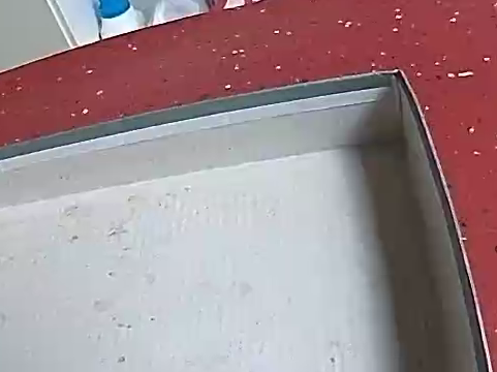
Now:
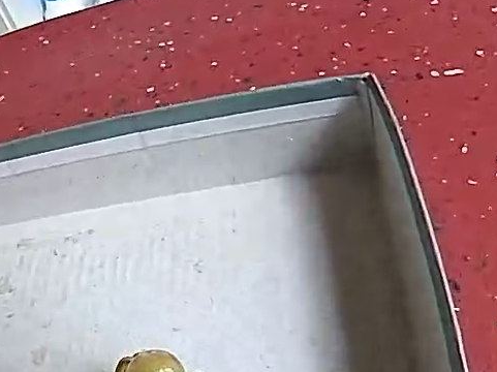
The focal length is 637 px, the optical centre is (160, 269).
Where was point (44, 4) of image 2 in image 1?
[100, 21]
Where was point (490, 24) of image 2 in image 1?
[496, 37]
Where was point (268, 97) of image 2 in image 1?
[318, 88]
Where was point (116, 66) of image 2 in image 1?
[195, 69]
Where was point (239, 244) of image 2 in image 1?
[301, 198]
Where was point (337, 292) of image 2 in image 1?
[375, 230]
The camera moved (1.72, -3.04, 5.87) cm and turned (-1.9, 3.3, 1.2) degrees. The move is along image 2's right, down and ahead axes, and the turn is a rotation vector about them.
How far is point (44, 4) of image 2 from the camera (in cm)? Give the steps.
Match in image 1: (100, 21)
Lens distortion: too large to triangulate
Depth ≈ 107.8 cm
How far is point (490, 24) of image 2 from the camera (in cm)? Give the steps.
Match in image 1: (496, 37)
Lens distortion: too large to triangulate
Depth ≈ 22.1 cm
